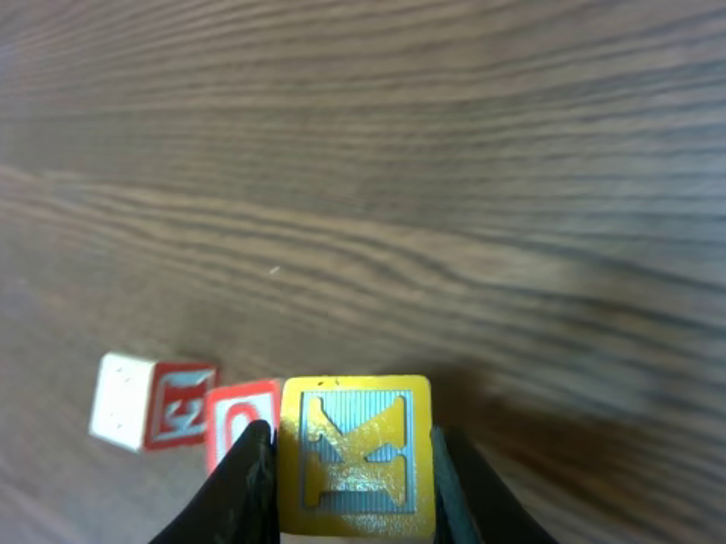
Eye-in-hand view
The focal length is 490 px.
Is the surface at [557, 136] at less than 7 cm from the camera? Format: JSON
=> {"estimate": false}
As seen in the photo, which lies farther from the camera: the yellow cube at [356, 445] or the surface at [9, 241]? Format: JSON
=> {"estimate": "surface at [9, 241]"}
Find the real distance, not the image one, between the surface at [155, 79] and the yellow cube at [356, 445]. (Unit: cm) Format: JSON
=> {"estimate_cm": 22.9}
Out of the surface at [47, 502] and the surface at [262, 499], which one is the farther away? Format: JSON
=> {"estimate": "surface at [47, 502]"}
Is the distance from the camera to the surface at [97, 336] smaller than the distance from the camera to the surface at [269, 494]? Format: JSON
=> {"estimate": false}
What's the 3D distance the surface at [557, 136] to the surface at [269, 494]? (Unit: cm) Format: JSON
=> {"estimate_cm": 11.1}
